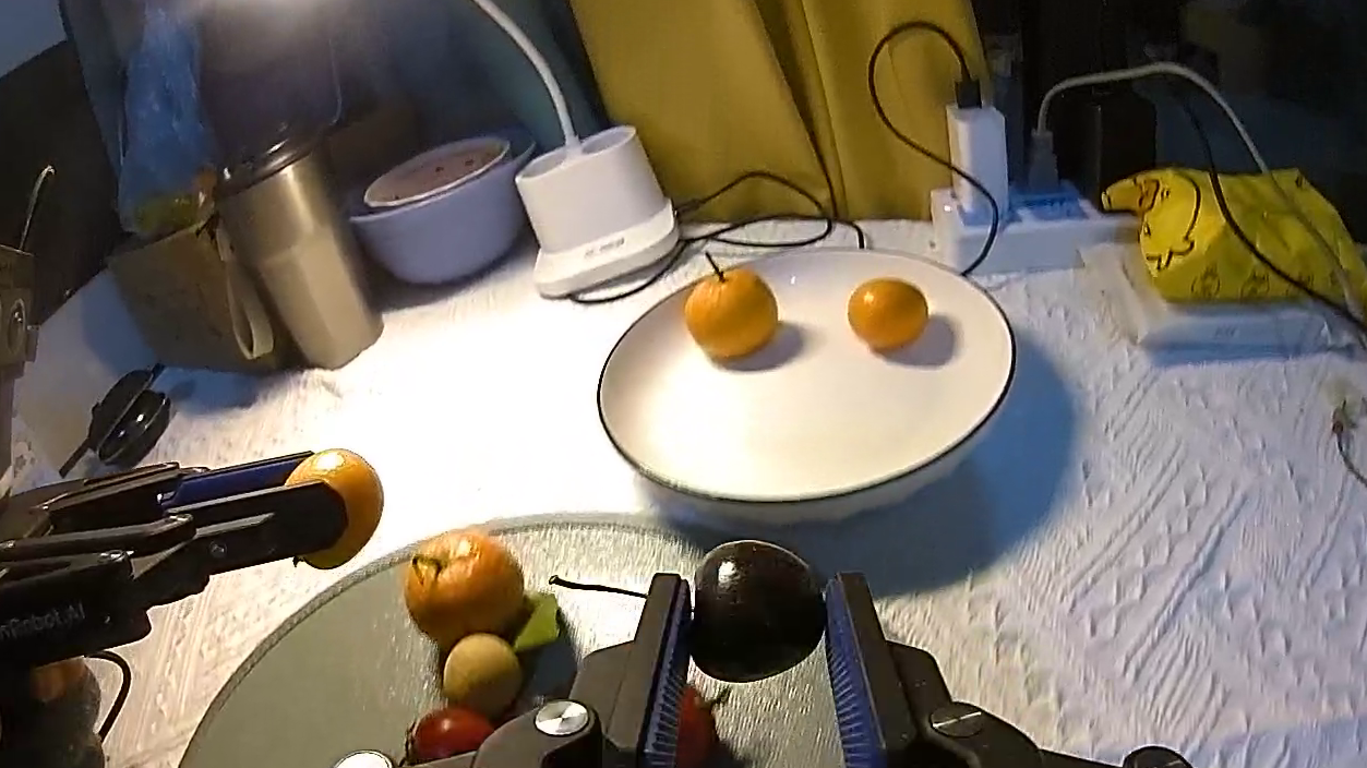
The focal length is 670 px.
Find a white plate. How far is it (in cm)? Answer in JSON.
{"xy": [875, 445], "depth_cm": 26.2}
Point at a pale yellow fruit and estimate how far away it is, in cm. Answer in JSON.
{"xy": [482, 674], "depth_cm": 18.7}
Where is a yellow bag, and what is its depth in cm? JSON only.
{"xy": [1206, 255], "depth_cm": 24.7}
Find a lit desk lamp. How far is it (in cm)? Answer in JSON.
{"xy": [589, 227], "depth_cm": 43.8}
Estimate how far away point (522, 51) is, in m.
0.38
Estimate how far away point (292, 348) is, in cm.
39.5
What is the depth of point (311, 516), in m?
0.15
